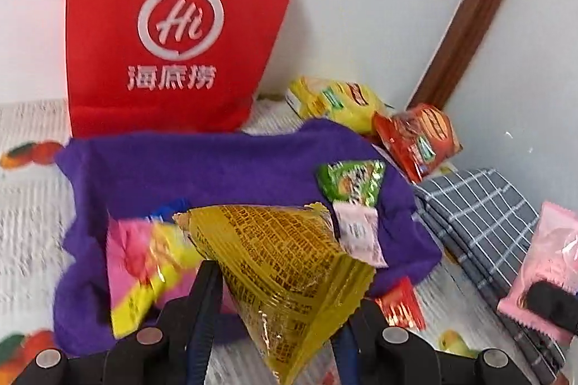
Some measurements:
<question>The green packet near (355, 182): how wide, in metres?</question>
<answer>approximately 0.05 m</answer>
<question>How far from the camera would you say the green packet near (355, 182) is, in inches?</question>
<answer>approximately 15 in</answer>
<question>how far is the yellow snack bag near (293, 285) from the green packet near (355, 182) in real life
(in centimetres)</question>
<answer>approximately 30 cm</answer>
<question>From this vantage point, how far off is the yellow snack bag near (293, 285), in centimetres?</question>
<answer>approximately 9 cm</answer>
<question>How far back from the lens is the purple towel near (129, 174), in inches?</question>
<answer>approximately 13 in</answer>
